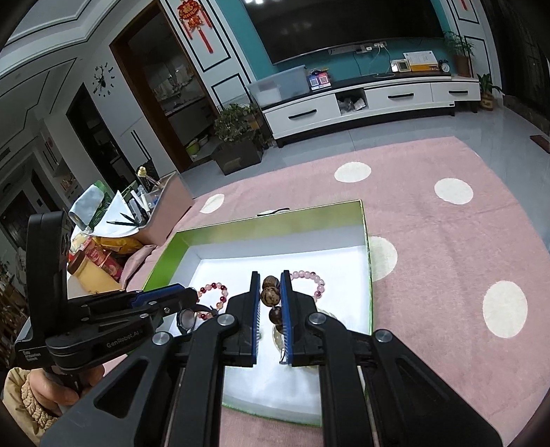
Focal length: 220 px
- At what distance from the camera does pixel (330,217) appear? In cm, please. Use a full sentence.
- The depth of pixel (330,217) is 23.4 cm.
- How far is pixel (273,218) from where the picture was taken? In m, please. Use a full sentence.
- Pixel (273,218) lies at roughly 0.252 m from the camera.
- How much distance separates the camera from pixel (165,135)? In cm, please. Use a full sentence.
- Seen from the camera, pixel (165,135) lies at a depth of 229.9 cm.
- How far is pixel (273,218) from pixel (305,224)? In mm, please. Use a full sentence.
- The 3D distance between pixel (273,218) and pixel (305,224) comes to 39 mm.
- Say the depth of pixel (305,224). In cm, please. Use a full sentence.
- Measured from the camera, pixel (305,224) is 24.9 cm away.
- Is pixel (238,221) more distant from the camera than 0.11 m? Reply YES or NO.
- YES
